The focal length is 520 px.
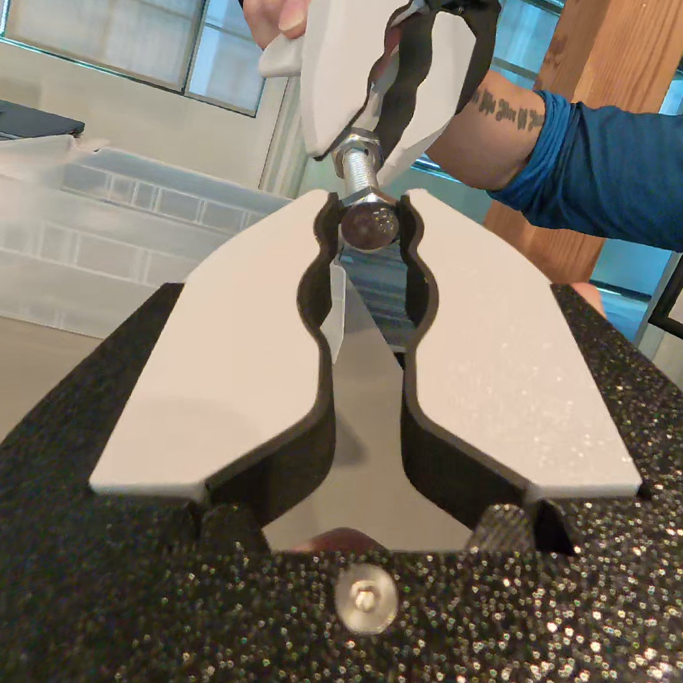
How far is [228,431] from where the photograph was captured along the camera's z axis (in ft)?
0.24

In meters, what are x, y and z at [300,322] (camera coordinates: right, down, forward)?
(-0.006, -0.004, 0.087)

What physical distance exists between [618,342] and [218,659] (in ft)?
0.22

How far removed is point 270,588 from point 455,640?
0.02 metres

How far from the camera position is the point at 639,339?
224.7cm

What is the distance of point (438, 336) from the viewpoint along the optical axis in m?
0.08

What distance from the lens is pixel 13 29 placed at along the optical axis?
428.7cm

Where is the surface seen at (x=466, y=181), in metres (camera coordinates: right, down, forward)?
(0.117, -0.149, 0.455)

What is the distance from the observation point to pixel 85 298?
0.38 m

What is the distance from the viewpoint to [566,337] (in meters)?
0.08

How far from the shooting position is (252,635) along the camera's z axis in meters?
0.05

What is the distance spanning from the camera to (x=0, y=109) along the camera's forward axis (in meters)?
0.61

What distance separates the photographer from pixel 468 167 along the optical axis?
43.1 cm

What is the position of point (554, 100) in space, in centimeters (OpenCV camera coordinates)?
(18.9, -21.2, 41.6)
